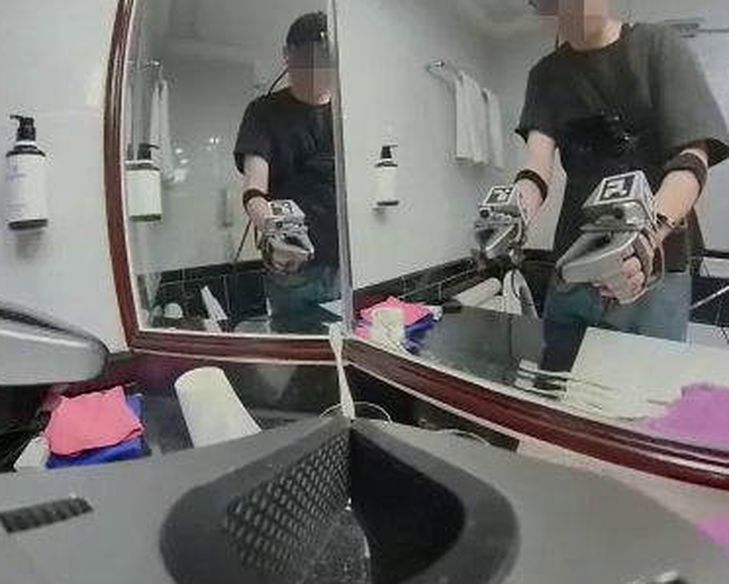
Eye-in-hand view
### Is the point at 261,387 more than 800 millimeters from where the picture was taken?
No.

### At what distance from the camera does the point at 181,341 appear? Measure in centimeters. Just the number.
42.3

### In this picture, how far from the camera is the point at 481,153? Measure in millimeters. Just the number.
1150

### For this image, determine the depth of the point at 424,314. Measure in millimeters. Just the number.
773

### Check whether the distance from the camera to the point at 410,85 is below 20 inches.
No.

